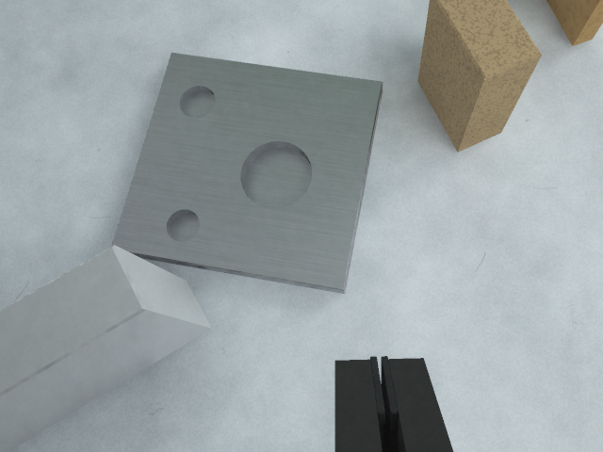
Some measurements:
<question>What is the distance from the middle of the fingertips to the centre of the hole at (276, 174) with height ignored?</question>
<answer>About 10 centimeters</answer>
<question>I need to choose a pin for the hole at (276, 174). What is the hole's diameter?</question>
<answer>About 3 centimeters</answer>
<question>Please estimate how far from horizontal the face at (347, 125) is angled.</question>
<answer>About 0°</answer>
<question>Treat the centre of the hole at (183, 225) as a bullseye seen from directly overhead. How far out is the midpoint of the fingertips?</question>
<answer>About 11 centimeters</answer>
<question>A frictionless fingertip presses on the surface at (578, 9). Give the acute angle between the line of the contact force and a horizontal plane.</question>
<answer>About 0°</answer>
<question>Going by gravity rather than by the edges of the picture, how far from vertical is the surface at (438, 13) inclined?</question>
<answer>About 1°</answer>
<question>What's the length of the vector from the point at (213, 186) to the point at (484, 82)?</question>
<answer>About 12 centimeters</answer>
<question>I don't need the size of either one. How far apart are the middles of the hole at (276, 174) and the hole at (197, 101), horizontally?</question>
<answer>About 5 centimeters</answer>
